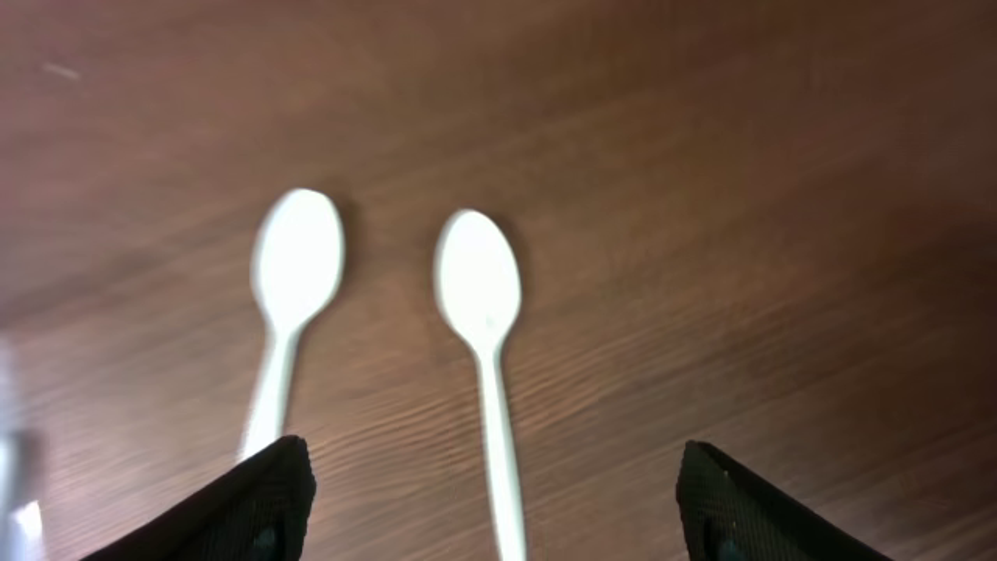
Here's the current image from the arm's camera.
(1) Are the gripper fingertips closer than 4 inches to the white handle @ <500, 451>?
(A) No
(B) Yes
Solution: (A) No
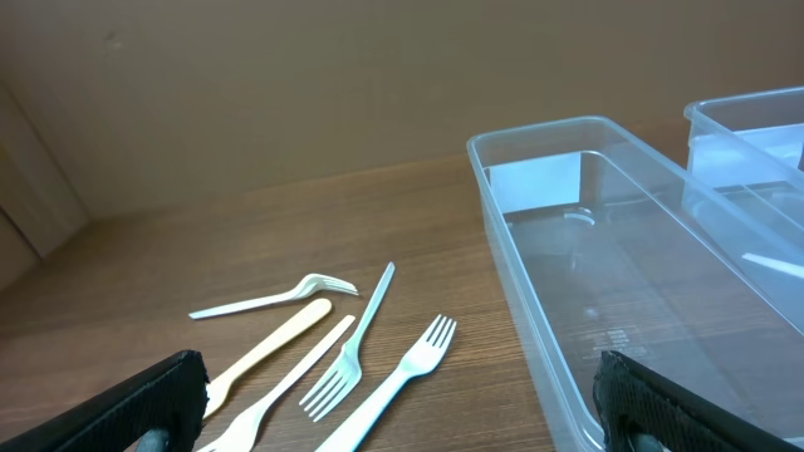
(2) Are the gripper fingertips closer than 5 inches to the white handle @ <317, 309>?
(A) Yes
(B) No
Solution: (B) No
